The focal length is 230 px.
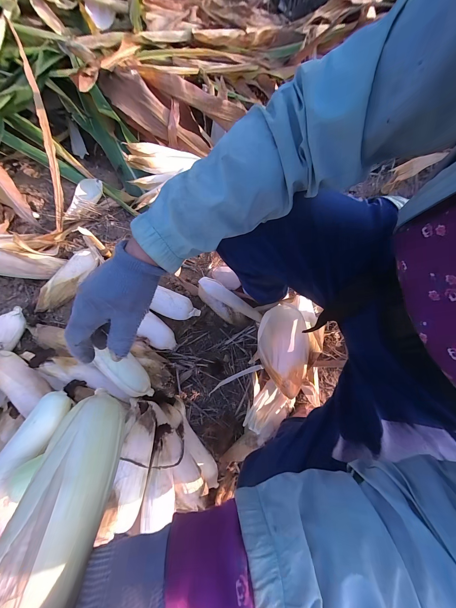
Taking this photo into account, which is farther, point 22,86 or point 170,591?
point 22,86

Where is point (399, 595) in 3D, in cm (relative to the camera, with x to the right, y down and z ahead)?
(9.7, 16.4, 12.8)

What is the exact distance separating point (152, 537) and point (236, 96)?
3.587 feet

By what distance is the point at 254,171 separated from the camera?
0.679ft

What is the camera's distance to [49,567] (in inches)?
5.76

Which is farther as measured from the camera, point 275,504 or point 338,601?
point 275,504

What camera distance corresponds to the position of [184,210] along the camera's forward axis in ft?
0.656

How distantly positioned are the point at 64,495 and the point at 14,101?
3.629 ft

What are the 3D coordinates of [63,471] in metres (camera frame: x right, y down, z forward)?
(-0.137, 0.139, 0.189)

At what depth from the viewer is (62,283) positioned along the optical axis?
0.623 metres

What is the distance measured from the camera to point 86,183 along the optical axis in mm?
769

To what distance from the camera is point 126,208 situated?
0.797 metres

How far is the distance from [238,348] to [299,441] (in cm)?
37.8

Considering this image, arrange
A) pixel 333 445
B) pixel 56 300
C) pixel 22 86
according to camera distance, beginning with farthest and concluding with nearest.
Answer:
pixel 22 86 > pixel 56 300 > pixel 333 445

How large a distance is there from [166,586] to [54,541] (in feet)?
0.278

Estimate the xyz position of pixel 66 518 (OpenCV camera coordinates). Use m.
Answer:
(-0.120, 0.160, 0.169)

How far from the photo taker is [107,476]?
209 millimetres

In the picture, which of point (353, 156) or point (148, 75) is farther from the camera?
point (148, 75)

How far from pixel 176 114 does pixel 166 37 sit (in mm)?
353

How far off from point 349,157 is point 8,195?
0.980 meters

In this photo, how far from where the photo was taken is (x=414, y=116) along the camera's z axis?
15.5 centimetres

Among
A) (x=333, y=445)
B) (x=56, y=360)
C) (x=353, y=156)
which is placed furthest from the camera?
(x=56, y=360)

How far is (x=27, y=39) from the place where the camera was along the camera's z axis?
0.720 m
